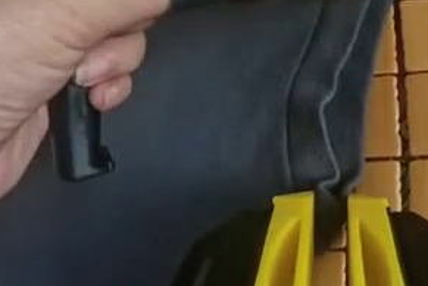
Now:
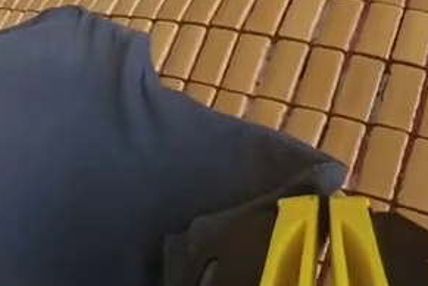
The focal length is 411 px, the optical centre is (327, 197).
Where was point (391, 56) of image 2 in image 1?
out of view
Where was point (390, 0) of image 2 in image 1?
out of view
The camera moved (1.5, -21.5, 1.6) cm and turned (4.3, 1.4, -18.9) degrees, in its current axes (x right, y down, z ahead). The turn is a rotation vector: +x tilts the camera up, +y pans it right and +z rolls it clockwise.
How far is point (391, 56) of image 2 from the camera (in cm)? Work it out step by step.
Same point in image 1: out of view, so can't triangulate
Estimated depth ≈ 25.4 cm
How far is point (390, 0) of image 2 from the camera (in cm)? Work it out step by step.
Same point in image 1: out of view, so can't triangulate
Estimated depth ≈ 26.5 cm
